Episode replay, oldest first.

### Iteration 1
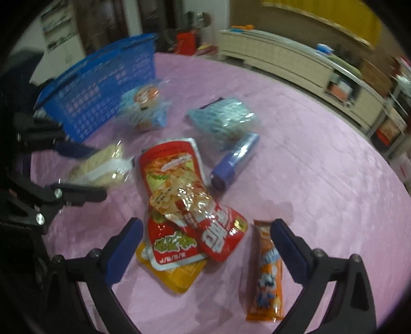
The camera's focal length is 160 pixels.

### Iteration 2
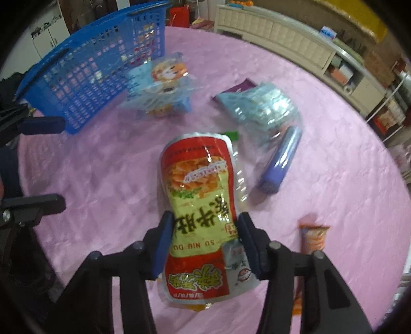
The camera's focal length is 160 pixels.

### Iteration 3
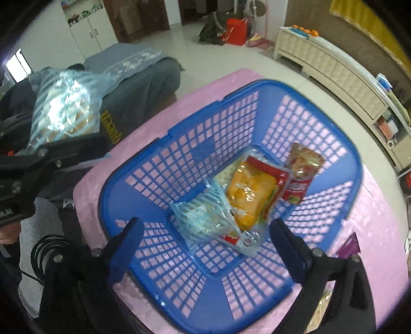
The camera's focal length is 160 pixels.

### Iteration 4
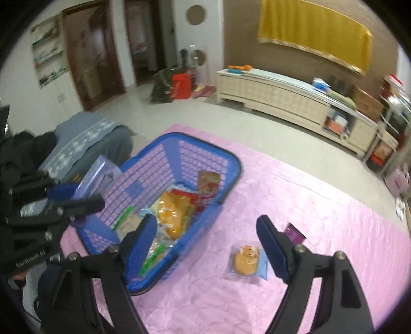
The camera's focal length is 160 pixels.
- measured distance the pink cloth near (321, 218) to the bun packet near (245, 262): 0.21 m
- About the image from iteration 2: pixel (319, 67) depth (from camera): 0.81 m
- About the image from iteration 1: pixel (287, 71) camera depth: 1.02 m
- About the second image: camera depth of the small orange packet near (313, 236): 0.11 m
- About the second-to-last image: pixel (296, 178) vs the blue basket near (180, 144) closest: the blue basket near (180, 144)
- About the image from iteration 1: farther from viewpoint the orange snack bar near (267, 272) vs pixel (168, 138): pixel (168, 138)
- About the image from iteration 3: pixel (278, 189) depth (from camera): 0.20 m
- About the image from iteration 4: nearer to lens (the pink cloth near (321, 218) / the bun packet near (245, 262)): the bun packet
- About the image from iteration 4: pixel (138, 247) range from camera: 0.08 m
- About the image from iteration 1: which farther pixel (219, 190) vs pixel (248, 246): pixel (219, 190)
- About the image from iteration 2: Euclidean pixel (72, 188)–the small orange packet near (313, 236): 0.26 m
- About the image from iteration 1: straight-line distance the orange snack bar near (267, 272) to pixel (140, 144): 0.23 m
